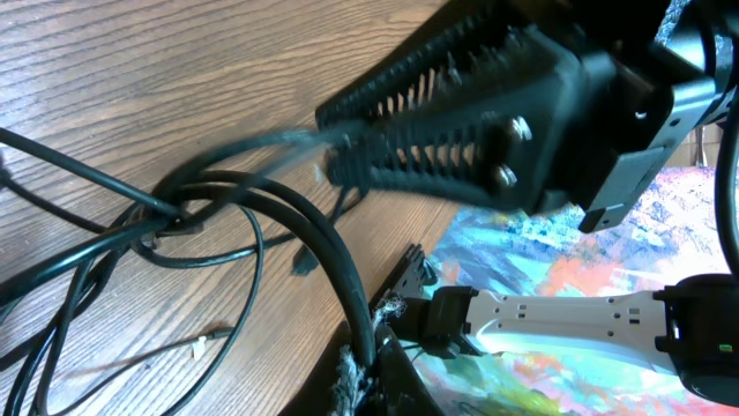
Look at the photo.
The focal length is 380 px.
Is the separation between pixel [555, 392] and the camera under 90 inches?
yep
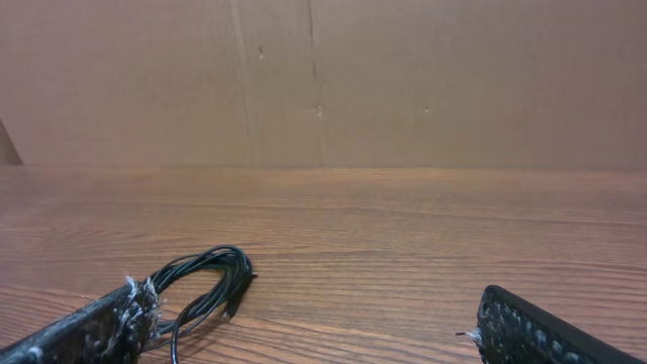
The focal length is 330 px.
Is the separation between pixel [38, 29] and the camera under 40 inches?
yep
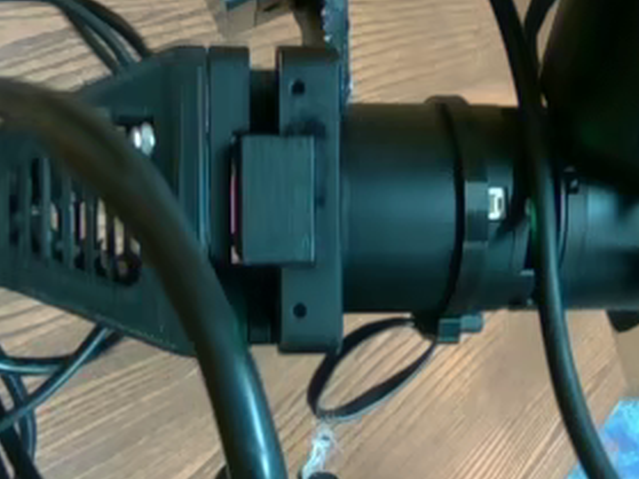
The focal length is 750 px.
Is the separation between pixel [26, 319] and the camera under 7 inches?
nope
